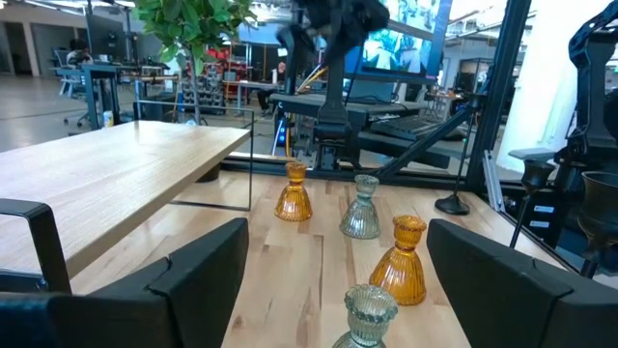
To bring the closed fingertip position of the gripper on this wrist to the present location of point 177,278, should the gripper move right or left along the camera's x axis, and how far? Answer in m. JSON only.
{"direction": "left", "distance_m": 0.038}

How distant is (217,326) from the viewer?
0.081 m

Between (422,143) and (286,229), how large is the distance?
0.404 metres

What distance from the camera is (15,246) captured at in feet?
0.623

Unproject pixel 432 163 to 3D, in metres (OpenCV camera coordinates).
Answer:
(0.324, -0.034, 0.841)

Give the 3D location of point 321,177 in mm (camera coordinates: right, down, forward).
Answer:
(21, 2, 718)

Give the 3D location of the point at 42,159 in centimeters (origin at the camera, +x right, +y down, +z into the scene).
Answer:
(-28.2, -1.7, 32.5)

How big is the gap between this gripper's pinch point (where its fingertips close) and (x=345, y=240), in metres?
0.380

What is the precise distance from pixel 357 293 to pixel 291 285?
0.160m

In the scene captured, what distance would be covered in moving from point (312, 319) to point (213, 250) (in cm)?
28.2

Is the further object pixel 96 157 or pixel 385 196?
pixel 385 196

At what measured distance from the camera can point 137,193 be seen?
0.271 meters

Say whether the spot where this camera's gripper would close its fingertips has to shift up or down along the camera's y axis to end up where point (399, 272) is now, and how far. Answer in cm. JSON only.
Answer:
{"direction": "down", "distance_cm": 8.8}

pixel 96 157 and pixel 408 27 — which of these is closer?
pixel 96 157

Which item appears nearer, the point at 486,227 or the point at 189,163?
the point at 189,163

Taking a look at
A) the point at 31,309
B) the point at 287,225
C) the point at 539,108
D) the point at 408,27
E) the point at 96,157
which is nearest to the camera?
the point at 31,309

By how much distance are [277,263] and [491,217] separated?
1.476 feet

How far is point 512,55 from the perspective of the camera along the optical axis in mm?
632

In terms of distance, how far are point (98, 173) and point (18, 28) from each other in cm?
479.4

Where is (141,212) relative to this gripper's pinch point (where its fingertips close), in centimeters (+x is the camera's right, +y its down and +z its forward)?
(-14.8, 1.0, 14.3)

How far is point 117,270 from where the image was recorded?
1.185ft

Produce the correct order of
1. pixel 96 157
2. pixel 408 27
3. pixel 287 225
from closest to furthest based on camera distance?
pixel 96 157
pixel 287 225
pixel 408 27

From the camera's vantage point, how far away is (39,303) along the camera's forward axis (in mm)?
35

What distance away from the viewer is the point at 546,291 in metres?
0.060

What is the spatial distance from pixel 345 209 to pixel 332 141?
183 mm

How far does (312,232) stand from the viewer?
491mm

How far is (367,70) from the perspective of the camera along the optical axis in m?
1.008
